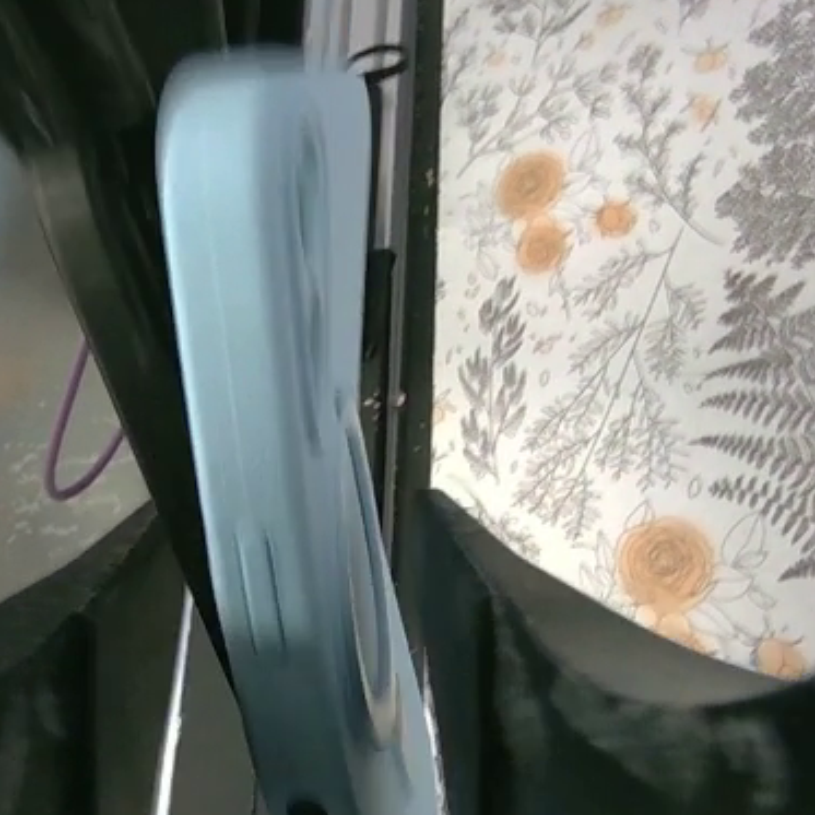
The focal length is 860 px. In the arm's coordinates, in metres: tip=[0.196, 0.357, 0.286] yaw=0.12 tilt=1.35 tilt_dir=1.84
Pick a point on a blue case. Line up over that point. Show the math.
Blue case: pixel (263, 132)
Going straight down, the gripper lands at: (660, 675)
Offset right in the image ≈ 0.042 m (measured parallel to the ground, though from here the point appears left of the landing spot)
Offset up in the image ≈ 0.014 m
Image right, in the arm's axes = (cos(yaw), sin(yaw)) = (cos(0.12), sin(0.12)) = (0.993, 0.120)
Image up, in the arm's axes = (-sin(yaw), cos(yaw)) = (-0.120, 0.993)
Move = offset right × image right + offset up × image up = 0.042 × (0.993, 0.120) + 0.014 × (-0.120, 0.993) = (0.040, 0.019) m
Goal = tip + move = (0.196, 0.357) + (0.040, 0.019) = (0.236, 0.376) m
Length of the move = √(0.040² + 0.019²) = 0.044 m
Lined up before moving (within 0.02 m)? 0.044 ≥ 0.02, so no
